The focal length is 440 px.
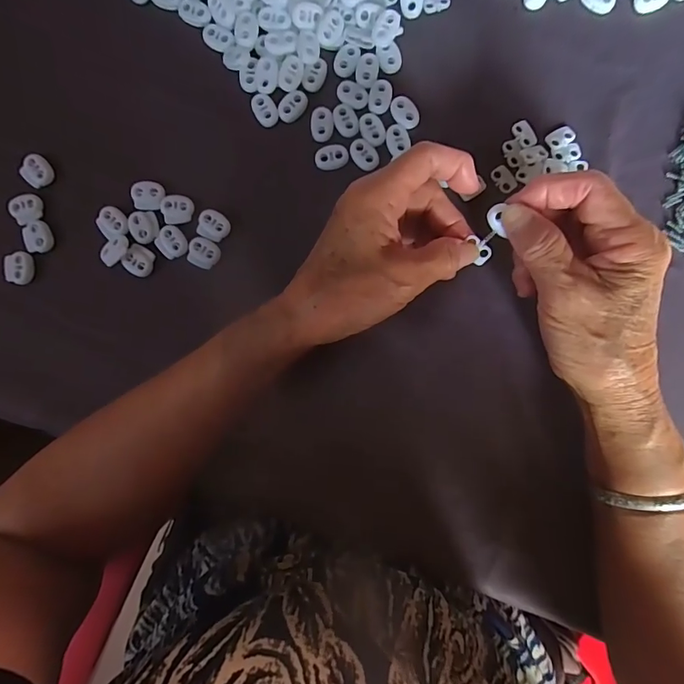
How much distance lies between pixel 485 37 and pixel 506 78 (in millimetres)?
32

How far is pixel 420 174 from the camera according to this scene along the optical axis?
237mm

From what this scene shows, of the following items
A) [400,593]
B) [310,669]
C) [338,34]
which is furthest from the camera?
[338,34]

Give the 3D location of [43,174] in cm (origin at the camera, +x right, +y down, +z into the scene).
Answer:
(-20.8, -11.7, 30.4)

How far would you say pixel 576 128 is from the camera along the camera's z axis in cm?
29.5

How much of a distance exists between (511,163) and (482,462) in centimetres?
20.4

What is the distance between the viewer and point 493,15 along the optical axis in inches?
11.74

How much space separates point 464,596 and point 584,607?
0.243 ft

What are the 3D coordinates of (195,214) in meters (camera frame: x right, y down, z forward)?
(-0.101, -0.088, 0.301)

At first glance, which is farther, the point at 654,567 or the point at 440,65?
the point at 440,65

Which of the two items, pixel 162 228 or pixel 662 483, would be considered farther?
pixel 162 228

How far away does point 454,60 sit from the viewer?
0.298 m

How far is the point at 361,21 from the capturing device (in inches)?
11.55

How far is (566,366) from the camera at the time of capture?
238mm

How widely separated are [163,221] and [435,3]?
0.238 meters

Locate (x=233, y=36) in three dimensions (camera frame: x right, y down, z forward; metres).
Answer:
(-0.073, -0.207, 0.295)

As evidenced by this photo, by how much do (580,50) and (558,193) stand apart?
0.466 feet

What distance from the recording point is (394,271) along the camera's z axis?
226mm

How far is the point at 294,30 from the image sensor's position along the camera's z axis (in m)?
0.290

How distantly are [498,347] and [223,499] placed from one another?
24.5 cm

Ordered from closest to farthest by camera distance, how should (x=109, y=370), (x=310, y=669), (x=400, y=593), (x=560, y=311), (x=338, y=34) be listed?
(x=310, y=669) → (x=560, y=311) → (x=400, y=593) → (x=338, y=34) → (x=109, y=370)

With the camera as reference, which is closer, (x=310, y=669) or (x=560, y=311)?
(x=310, y=669)

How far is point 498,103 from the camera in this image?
0.297m
